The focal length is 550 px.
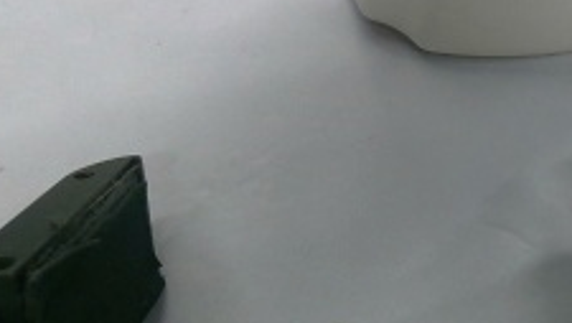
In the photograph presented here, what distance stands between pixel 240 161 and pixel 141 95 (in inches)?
1.10

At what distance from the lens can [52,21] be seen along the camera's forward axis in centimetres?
13.7

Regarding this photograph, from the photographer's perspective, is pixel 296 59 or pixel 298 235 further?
pixel 296 59

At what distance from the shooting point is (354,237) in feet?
0.347

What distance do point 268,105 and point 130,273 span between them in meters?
0.051

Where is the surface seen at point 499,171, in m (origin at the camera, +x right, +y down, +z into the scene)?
(0.044, 0.002, 0.111)

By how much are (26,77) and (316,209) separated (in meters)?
0.072

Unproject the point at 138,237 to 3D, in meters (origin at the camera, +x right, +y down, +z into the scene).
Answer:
(-0.023, 0.012, 0.088)

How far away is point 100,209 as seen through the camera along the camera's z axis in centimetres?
7.9

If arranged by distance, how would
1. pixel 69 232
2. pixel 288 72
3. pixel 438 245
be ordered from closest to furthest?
pixel 69 232 → pixel 438 245 → pixel 288 72

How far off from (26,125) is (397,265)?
8.3 centimetres

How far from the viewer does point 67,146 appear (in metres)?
0.120

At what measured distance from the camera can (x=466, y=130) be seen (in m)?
0.116

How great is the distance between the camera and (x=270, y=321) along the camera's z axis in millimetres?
99

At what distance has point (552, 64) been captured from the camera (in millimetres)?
122

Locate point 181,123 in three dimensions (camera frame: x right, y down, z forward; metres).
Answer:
(-0.022, -0.008, 0.121)

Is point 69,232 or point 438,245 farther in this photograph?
point 438,245

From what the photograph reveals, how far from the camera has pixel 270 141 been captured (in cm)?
11.8

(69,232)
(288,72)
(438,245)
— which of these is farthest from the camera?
(288,72)

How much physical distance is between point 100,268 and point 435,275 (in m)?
0.059

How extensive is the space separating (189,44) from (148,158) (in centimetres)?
3.0

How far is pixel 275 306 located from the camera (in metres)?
0.101

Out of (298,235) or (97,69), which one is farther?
(97,69)
